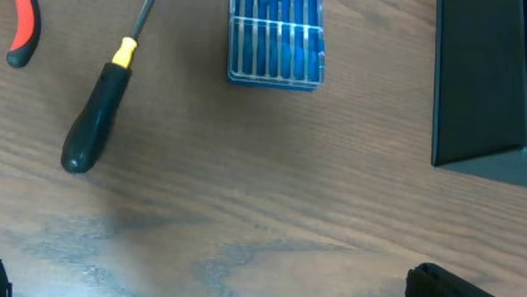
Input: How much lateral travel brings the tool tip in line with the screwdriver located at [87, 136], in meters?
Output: Left 0.078 meters
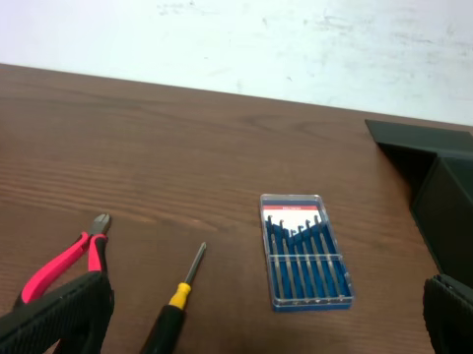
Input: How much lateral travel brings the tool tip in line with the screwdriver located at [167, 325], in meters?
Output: Left 0.073 meters
